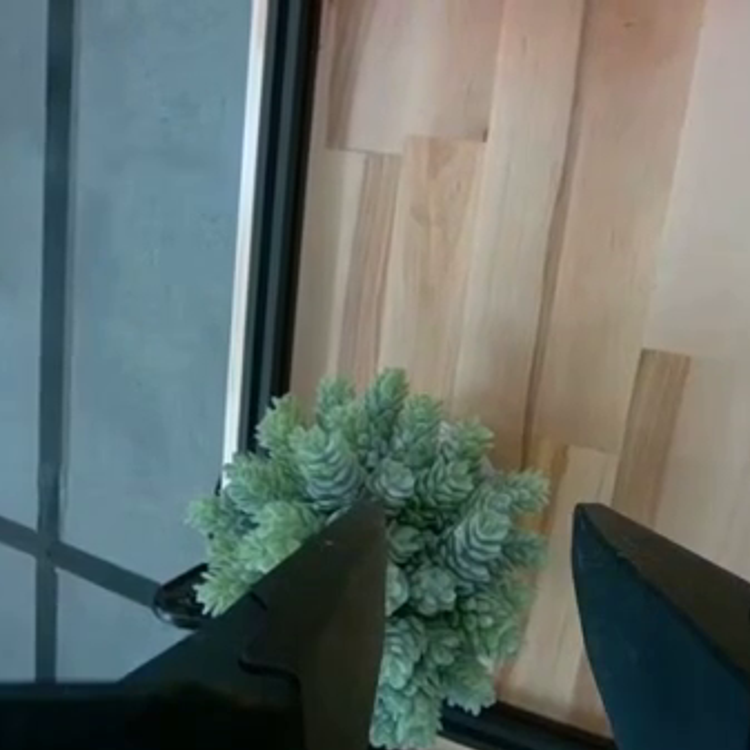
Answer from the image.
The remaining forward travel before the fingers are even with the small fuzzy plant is seventeen centimetres.
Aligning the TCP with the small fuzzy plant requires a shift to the left.
